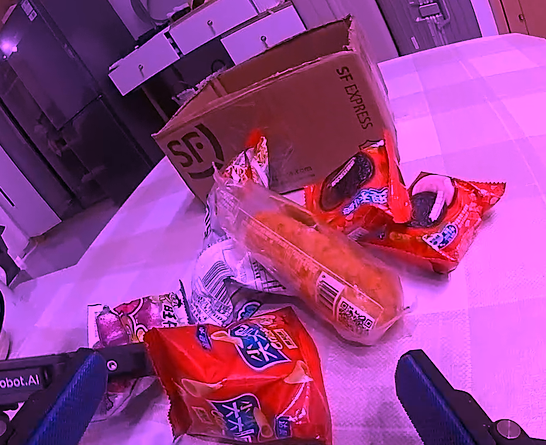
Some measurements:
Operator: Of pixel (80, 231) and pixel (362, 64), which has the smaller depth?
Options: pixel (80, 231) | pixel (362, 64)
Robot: pixel (362, 64)
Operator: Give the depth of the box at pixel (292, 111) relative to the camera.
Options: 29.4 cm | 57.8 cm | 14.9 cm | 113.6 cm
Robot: 29.4 cm
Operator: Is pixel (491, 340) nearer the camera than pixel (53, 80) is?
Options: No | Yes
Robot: Yes
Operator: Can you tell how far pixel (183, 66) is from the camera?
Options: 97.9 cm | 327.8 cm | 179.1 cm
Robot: 179.1 cm
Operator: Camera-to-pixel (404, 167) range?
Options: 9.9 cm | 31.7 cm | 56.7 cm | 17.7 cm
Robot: 31.7 cm
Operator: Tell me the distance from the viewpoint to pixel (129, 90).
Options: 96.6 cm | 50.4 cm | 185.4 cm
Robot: 185.4 cm
